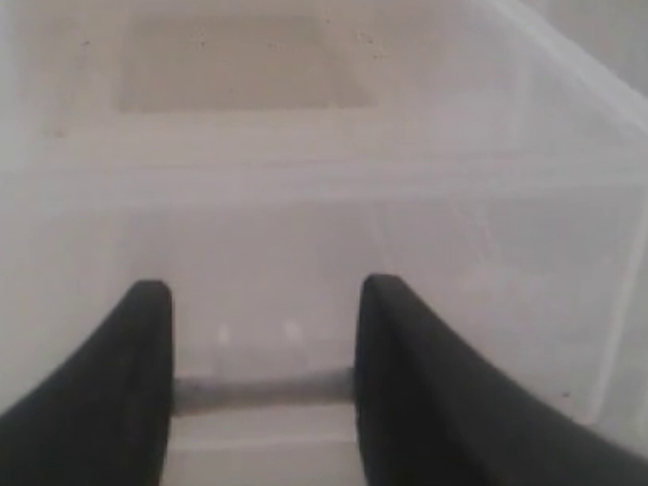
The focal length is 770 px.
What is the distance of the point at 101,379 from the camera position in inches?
3.32

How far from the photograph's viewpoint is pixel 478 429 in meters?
0.078

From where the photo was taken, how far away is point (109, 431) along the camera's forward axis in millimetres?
74

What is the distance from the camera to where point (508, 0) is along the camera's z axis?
0.234 meters

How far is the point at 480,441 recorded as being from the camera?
7.6cm

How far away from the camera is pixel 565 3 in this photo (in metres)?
0.245
